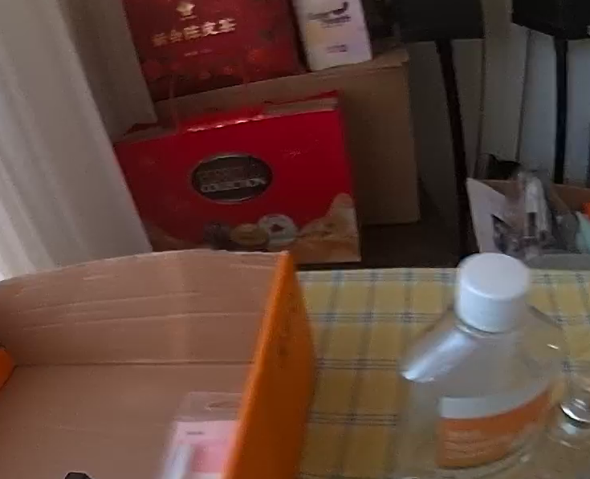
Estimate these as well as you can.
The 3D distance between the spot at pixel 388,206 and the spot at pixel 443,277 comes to 404 millimetres.
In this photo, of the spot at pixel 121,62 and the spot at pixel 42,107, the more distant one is the spot at pixel 121,62.
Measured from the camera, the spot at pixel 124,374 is 346 millimetres away.
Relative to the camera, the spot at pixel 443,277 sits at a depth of 389 millimetres.
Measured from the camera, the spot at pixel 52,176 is 507 millimetres away.
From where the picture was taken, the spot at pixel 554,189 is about 715 millimetres away.
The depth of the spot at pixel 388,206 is 783 millimetres.
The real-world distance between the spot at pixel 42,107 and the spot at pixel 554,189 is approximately 715 millimetres.
